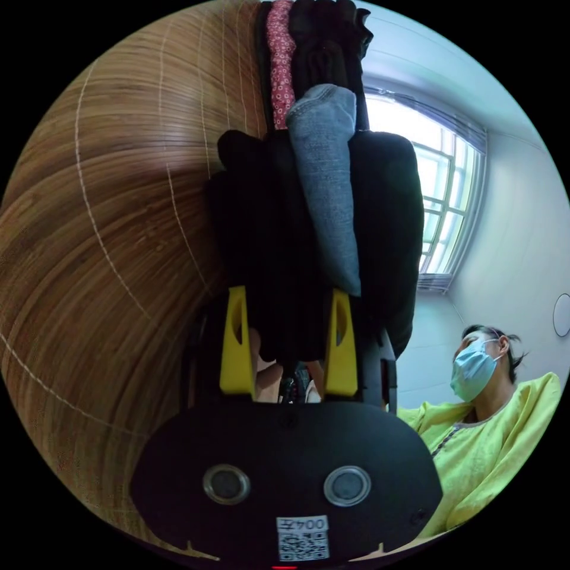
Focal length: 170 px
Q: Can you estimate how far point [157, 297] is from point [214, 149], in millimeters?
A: 200 millimeters
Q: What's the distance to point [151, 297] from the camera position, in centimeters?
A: 7.4 centimeters
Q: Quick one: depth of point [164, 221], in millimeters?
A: 91 millimeters
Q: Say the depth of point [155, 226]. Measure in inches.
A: 3.3 inches
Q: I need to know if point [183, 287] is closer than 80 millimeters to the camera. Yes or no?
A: no
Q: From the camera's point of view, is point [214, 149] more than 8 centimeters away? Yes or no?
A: yes
